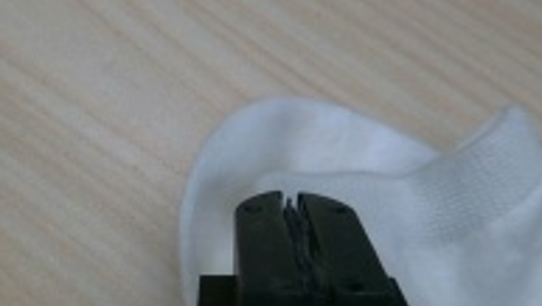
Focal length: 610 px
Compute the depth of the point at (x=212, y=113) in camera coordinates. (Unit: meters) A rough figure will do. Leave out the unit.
0.15
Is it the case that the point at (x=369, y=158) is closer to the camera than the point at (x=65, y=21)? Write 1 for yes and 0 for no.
1
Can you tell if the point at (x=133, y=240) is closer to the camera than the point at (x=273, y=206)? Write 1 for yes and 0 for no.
0
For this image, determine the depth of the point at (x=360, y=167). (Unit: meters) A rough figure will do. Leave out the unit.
0.13
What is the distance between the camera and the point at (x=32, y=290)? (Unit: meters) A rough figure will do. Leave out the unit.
0.13
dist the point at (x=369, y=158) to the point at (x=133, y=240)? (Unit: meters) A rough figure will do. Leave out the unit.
0.06
